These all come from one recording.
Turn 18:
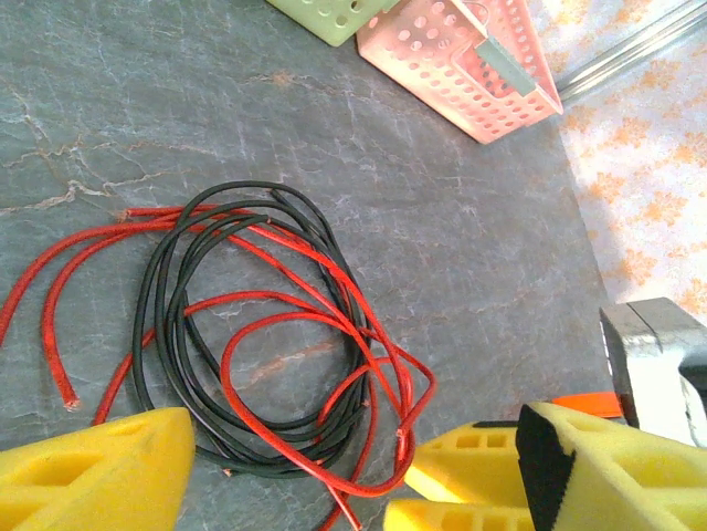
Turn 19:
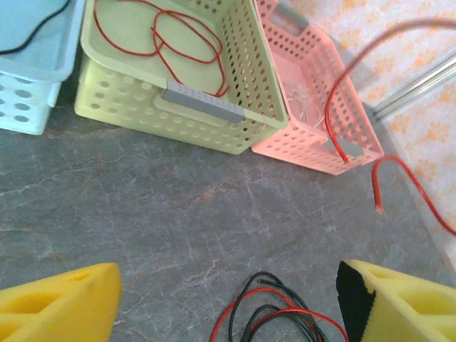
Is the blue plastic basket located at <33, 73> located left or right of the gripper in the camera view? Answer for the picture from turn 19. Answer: left
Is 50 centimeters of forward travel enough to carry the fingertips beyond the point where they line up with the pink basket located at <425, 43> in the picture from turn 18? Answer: Yes
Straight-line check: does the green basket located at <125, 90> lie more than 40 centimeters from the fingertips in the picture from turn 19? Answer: No
